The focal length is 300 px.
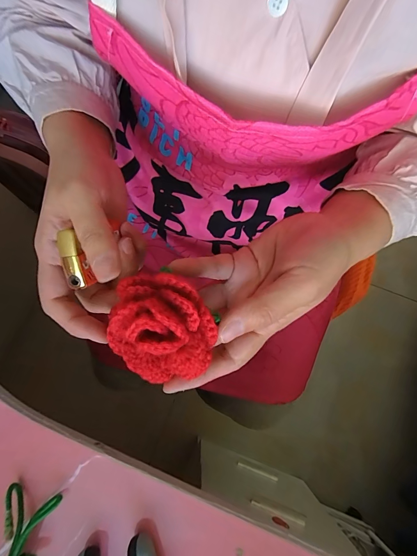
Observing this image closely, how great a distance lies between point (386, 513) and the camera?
770 millimetres

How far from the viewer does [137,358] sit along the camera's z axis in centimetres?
17.7

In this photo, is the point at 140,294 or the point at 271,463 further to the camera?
the point at 271,463

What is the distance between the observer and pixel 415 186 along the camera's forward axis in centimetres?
25.0

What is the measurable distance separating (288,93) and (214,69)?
0.163 feet

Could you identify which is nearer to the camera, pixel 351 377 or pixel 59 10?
pixel 59 10

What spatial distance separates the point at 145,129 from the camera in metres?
0.33

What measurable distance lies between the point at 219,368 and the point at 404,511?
2.813 feet

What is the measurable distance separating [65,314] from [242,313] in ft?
0.36

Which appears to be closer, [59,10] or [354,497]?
[59,10]

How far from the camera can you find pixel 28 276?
102.7 cm

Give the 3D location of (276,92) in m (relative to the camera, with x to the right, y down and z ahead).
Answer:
(0.043, -0.118, 0.194)

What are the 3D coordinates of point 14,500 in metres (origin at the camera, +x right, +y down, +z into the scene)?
(-0.131, 0.151, 0.205)

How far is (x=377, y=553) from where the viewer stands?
0.74m

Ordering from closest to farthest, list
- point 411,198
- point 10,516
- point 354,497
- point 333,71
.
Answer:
1. point 333,71
2. point 10,516
3. point 411,198
4. point 354,497

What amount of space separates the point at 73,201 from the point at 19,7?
0.701 ft

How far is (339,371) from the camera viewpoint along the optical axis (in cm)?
118.2

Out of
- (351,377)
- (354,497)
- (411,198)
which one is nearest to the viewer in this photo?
(411,198)

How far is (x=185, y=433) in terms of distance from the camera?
0.91 metres

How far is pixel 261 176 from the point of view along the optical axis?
321mm

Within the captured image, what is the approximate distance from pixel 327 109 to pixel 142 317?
16.7cm

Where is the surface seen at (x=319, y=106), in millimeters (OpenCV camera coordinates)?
(69, -106, 189)

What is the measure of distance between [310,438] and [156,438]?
49.6 cm
